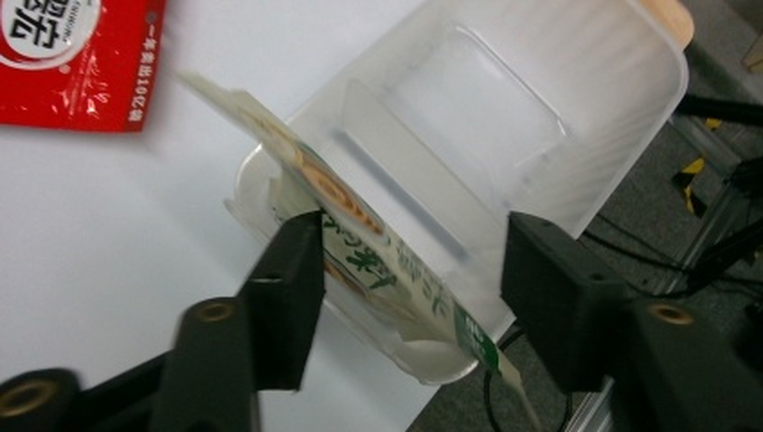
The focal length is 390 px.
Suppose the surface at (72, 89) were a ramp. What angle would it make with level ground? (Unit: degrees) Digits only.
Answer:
5
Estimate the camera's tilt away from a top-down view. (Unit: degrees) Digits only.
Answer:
16
